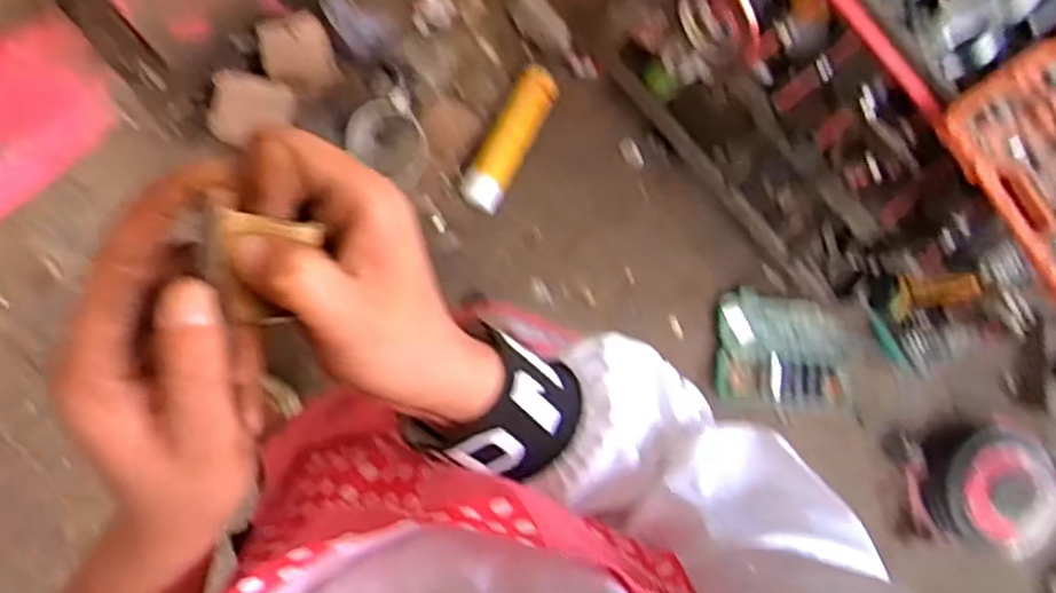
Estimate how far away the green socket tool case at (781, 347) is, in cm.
160.8
